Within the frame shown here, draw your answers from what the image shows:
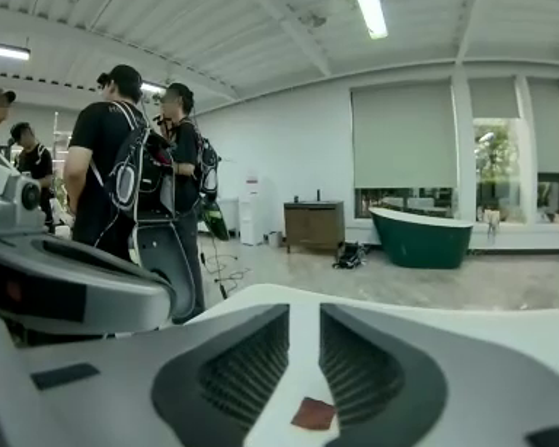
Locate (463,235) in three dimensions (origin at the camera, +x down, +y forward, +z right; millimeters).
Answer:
(189, 1982, 2024)

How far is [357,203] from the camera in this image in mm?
3366

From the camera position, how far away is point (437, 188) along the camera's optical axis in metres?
2.73

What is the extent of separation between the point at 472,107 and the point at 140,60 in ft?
15.14

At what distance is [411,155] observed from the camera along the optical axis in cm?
278.9

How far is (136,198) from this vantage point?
2.681 ft

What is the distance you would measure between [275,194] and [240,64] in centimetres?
222.4

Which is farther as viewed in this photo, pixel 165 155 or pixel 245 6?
pixel 245 6

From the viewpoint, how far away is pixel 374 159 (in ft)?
10.04

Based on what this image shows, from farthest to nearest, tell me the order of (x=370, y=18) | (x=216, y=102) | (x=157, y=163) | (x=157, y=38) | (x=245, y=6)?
(x=216, y=102)
(x=157, y=38)
(x=245, y=6)
(x=370, y=18)
(x=157, y=163)

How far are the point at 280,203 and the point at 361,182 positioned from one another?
4.784 ft

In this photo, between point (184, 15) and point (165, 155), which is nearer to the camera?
point (165, 155)

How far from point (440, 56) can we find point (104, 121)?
3.64 meters

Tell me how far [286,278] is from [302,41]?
2713mm

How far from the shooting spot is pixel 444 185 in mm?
2650

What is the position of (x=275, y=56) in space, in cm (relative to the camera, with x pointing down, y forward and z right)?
(-234.4, 258.7, -10.0)

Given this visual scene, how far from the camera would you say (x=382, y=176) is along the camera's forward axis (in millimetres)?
3073

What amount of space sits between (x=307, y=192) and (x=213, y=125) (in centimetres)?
255.1

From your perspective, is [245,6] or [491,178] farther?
[491,178]

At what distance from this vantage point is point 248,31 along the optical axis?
203.2cm

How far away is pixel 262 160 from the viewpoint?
390.8cm

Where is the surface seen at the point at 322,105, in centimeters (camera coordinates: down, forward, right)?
(-190.3, 319.6, 67.5)

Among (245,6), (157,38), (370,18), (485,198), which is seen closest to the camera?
(370,18)
